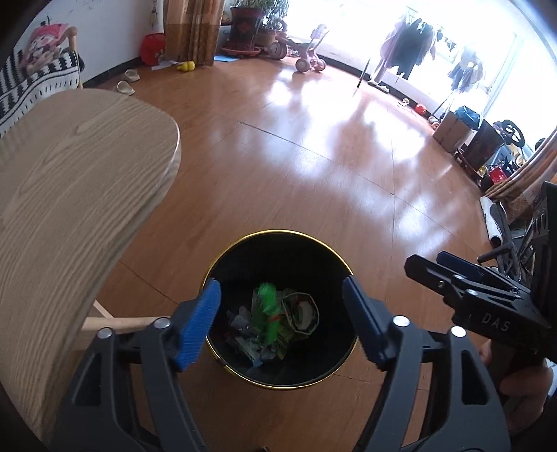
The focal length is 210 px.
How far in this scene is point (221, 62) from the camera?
1.468 meters

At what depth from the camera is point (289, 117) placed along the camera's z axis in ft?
3.470

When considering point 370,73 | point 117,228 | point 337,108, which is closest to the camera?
point 117,228

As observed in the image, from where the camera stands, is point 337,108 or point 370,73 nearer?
point 337,108

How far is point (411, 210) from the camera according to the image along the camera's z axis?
34.74 inches

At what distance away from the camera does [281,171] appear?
31.34 inches

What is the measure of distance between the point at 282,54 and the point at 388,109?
1276mm

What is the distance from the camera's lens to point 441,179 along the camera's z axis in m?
1.206

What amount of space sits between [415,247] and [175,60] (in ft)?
7.301

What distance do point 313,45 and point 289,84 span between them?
2.429 feet

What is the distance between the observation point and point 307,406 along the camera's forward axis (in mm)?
386

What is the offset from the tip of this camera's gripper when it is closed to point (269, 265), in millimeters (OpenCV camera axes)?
(-19, 42, 282)

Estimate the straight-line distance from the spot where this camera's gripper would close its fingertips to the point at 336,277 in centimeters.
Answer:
24.9

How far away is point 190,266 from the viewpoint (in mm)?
525

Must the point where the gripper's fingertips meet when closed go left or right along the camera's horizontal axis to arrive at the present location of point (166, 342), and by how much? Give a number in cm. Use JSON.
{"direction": "left", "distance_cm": 4.2}

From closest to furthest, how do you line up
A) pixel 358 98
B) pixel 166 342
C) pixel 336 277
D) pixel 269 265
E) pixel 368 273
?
pixel 166 342, pixel 336 277, pixel 269 265, pixel 368 273, pixel 358 98

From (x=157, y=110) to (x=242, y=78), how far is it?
4.864 feet

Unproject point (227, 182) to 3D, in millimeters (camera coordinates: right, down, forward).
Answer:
(-175, -147, 707)

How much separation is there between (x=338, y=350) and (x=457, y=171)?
6.950ft

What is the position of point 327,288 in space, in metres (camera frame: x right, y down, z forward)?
(0.089, 0.116, 0.378)

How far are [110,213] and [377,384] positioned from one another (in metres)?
0.693

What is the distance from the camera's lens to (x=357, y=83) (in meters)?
1.968

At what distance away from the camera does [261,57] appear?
69.40 inches

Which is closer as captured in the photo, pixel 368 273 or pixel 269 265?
pixel 269 265

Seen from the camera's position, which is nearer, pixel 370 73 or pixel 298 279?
pixel 298 279

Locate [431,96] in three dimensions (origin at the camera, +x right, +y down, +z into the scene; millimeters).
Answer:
(2035, -1726, 1923)

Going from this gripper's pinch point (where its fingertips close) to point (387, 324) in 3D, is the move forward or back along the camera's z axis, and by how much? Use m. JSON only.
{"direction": "back", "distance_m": 0.061}
